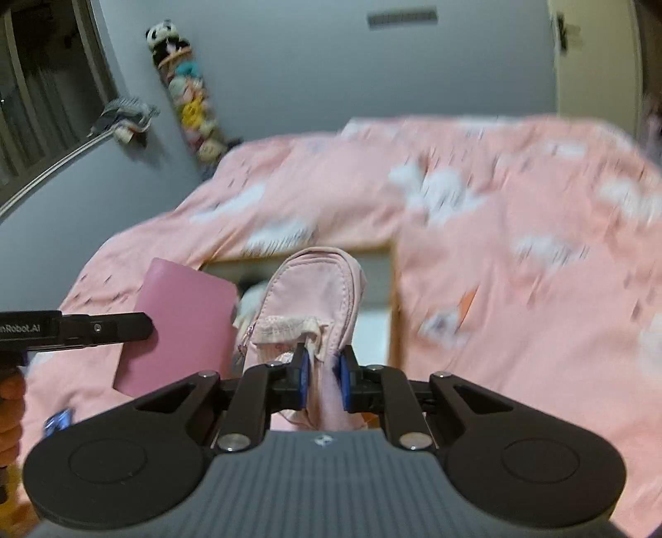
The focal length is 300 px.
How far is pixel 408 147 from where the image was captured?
67.1cm

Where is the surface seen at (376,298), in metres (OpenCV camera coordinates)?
(0.074, 0.028, 0.450)

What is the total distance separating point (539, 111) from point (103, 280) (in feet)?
7.600

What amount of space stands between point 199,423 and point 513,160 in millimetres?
846

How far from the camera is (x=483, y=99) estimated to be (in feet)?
4.939

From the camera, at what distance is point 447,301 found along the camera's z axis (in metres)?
0.399

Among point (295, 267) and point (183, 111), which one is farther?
point (183, 111)

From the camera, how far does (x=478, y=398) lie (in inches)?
2.87

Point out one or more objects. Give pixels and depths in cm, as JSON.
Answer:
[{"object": "soft pink bag", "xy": [314, 298], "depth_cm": 14.8}]

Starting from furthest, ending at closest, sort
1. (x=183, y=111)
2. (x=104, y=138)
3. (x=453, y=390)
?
(x=183, y=111) > (x=104, y=138) > (x=453, y=390)

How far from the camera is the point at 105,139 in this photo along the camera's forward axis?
1.285m

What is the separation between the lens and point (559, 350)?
0.220 metres

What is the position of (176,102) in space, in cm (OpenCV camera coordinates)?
(-103.0, -121.6, 169.7)

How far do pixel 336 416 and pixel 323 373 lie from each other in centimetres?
2.0

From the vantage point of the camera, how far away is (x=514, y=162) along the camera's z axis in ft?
2.104

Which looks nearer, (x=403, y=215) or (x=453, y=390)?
(x=453, y=390)

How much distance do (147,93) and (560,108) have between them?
267.0 cm

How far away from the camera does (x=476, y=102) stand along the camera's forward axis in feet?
5.010
